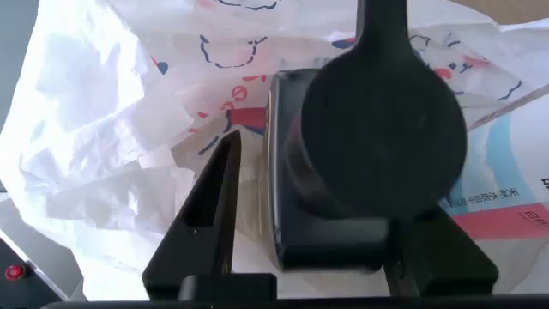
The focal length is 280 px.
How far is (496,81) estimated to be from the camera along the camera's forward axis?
0.20 m

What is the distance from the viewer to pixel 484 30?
0.628ft

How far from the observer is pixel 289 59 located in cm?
16.8

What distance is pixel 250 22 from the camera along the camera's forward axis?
0.511ft

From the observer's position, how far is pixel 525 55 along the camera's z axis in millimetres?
196

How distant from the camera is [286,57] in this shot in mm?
167
